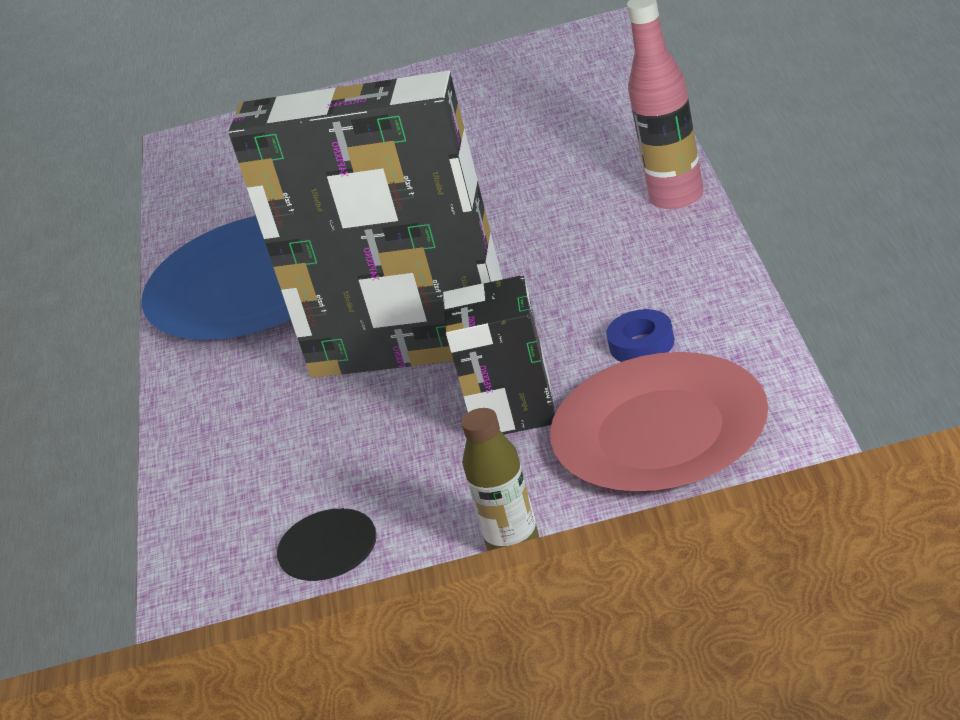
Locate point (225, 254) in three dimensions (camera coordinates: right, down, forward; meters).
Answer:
(-0.290, -0.120, 2.111)

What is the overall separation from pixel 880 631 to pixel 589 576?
20.6 centimetres

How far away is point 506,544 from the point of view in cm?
158.8

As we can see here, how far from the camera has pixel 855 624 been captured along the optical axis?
1.191 m

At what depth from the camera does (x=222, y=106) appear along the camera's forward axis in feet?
12.818

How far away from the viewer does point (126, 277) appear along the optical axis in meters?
3.416

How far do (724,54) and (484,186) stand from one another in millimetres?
1614

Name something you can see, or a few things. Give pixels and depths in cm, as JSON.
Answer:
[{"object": "bottle", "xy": [661, 114], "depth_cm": 192.6}]

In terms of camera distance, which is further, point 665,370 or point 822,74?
point 822,74

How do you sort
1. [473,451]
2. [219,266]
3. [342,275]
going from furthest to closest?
[219,266]
[342,275]
[473,451]

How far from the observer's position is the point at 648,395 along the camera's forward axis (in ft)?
5.685

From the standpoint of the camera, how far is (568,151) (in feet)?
7.027

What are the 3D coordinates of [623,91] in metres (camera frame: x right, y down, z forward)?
(0.172, -0.323, 2.229)

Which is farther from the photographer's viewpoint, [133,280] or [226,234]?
[133,280]

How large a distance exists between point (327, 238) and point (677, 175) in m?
0.412

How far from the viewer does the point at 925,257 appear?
292.3 cm

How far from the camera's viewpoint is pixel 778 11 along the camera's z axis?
12.163ft

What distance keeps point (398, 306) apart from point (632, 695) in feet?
2.295
